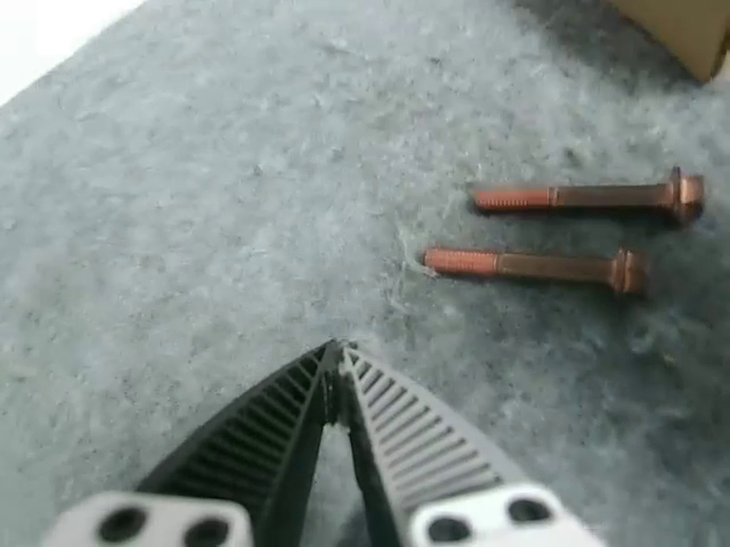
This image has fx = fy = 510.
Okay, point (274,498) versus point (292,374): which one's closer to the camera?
Point (274,498)
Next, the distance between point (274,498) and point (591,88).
19.6 cm
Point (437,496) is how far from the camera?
8.0 cm
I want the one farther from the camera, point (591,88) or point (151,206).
Point (151,206)
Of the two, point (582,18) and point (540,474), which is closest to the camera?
Point (540,474)
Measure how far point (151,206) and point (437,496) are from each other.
23.2 cm
